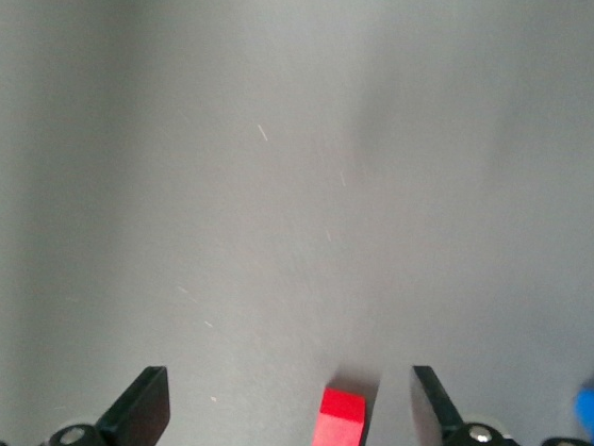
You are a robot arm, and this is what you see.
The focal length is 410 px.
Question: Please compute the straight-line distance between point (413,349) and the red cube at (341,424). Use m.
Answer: 0.081 m.

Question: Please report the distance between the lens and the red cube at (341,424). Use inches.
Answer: 12.4 in.

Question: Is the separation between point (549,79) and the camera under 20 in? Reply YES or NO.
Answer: YES.

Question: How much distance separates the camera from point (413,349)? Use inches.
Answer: 12.6 in.

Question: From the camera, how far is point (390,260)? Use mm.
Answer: 309 mm.

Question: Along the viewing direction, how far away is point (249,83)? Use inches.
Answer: 12.1 in.

